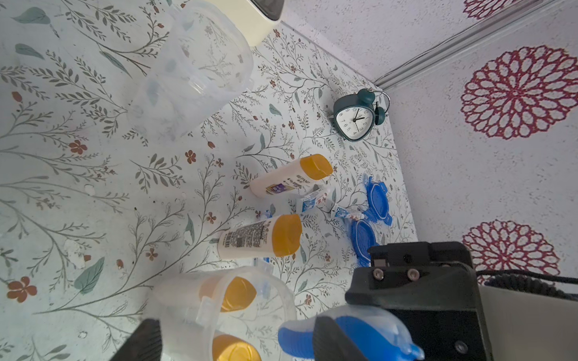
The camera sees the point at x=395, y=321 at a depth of 126 mm.
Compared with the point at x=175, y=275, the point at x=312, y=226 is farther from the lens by 189 mm.
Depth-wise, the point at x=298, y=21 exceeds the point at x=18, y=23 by 385 mm.
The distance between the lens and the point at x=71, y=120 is 230 mm.
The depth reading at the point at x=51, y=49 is 230 mm.
